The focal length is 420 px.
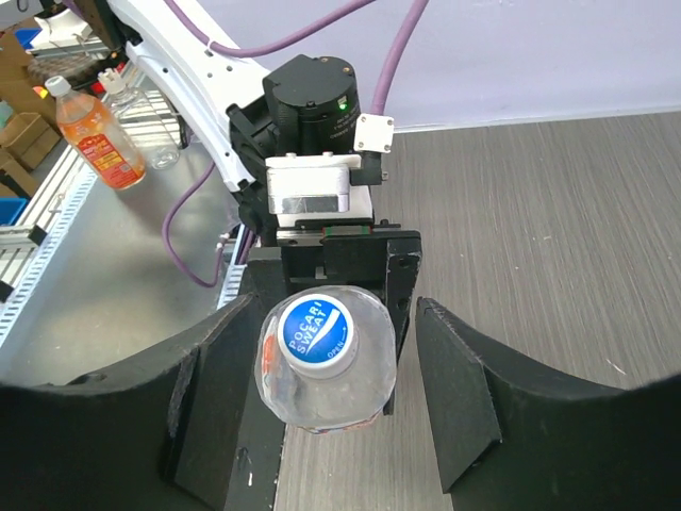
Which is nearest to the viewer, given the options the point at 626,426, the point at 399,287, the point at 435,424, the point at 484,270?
the point at 626,426

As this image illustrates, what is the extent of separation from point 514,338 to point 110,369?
0.496m

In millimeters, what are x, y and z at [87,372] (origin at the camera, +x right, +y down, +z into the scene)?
(-352, 162, 570)

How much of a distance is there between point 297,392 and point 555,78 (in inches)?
29.17

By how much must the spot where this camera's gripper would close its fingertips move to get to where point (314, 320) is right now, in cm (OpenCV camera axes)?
(-0.7, 0.7, 0.6)

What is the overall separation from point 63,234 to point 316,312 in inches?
30.03

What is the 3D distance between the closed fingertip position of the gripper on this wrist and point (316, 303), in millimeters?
10

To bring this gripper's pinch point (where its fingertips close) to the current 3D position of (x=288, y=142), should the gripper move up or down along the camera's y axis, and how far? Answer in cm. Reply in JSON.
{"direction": "up", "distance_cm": 9.6}

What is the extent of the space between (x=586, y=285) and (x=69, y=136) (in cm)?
80.3

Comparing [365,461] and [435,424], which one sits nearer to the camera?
[435,424]

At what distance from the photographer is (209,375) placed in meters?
0.095

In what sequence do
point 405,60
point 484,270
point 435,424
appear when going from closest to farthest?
point 435,424
point 484,270
point 405,60

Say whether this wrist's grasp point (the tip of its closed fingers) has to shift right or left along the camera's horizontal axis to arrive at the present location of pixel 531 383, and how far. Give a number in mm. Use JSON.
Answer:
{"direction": "right", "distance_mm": 35}

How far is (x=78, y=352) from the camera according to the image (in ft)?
1.944

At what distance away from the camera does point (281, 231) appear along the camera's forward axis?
0.265m

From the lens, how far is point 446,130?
729mm

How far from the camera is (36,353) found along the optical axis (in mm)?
604

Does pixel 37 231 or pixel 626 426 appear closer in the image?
pixel 626 426

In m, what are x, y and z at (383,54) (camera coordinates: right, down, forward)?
(0.070, -0.339, 0.704)

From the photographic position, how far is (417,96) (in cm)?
76.3

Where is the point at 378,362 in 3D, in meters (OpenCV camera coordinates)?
(0.017, 0.050, 0.195)

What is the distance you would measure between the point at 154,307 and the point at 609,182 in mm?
694

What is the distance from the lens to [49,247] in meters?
0.726

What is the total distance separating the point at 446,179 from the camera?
26.09 inches

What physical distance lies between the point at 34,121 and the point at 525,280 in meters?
2.723

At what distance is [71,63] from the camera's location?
123.4 centimetres

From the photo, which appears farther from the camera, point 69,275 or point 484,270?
point 69,275
